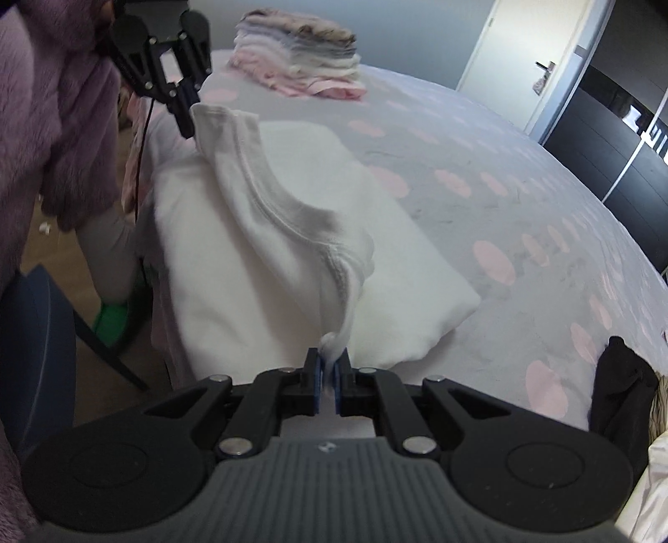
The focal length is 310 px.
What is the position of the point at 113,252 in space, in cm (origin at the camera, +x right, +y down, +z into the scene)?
(-29.7, -3.9, 35.9)

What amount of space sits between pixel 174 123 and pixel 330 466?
525 millimetres

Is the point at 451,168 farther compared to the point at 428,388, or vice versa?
the point at 451,168

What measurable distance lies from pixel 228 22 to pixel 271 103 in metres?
1.490

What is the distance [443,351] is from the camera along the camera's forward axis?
0.878 ft

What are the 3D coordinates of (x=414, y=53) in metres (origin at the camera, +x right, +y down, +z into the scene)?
(0.683, -1.803, 1.937)

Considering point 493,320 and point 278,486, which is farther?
point 493,320

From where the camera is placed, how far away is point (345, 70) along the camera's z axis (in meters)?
0.625

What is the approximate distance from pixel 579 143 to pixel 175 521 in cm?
274.0

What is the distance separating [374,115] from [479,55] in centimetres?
252.0

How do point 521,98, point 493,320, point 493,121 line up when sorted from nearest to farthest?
point 493,320, point 493,121, point 521,98

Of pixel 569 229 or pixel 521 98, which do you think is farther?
pixel 521 98

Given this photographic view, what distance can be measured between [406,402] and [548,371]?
1.055ft

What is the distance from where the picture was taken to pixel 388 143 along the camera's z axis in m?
0.536

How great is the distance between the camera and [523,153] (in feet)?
3.098

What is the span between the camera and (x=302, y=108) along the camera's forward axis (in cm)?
55.3

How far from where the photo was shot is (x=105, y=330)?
597 mm

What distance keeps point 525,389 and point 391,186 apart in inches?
12.59

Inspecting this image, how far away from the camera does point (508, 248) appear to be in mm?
423

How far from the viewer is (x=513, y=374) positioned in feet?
0.887

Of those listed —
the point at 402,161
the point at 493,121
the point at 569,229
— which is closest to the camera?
the point at 402,161

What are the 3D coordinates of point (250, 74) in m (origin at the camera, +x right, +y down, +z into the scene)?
(-0.184, -0.489, 0.608)

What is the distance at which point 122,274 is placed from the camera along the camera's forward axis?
0.375m
